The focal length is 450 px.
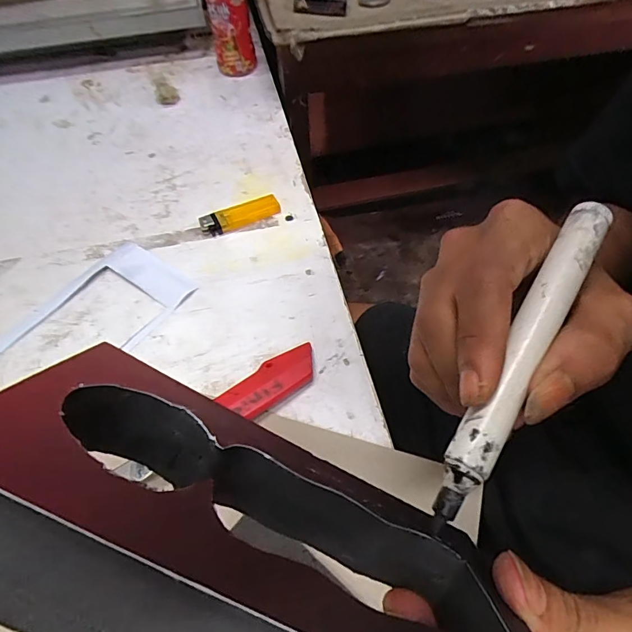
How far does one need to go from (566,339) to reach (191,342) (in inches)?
11.66

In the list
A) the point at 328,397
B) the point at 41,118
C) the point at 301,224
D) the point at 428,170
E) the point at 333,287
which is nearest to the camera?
the point at 328,397

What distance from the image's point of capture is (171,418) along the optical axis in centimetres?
13.3

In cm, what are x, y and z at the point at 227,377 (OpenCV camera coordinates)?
(-7.2, 5.0, 35.9)

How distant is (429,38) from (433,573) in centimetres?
59.2

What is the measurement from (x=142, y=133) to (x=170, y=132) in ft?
0.125

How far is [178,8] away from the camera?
690mm

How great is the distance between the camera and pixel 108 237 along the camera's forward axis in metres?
0.469

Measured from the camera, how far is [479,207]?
5.308 feet

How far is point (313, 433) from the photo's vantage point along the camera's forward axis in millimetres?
326

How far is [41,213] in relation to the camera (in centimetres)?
50.8

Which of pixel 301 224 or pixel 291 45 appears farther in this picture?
pixel 291 45

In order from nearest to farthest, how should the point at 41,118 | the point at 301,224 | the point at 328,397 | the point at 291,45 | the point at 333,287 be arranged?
the point at 328,397, the point at 333,287, the point at 301,224, the point at 291,45, the point at 41,118

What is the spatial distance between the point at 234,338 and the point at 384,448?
0.154m

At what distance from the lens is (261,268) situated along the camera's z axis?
0.426m

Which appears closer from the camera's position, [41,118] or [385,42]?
[385,42]

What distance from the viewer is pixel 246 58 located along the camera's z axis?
0.659m

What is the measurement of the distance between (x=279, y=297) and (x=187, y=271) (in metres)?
0.097

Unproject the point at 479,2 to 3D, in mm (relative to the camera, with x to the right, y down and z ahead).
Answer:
(201, -387, 550)

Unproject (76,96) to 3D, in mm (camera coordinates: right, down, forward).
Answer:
(-365, -334, 677)

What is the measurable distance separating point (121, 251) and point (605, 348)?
0.419 metres

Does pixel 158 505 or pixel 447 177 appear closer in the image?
pixel 158 505

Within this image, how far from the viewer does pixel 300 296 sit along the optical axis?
40.5 cm
